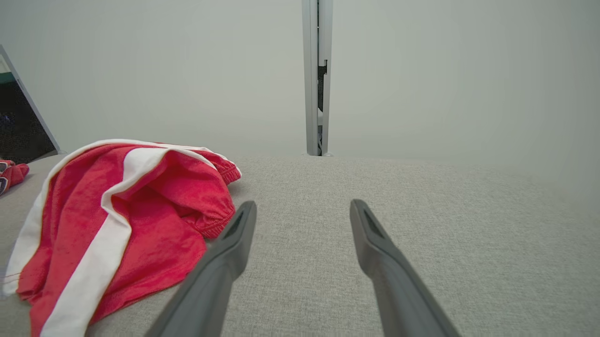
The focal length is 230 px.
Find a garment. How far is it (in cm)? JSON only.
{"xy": [132, 204], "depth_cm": 22.5}
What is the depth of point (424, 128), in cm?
63.8
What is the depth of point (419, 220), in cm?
25.9
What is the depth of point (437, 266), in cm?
20.8
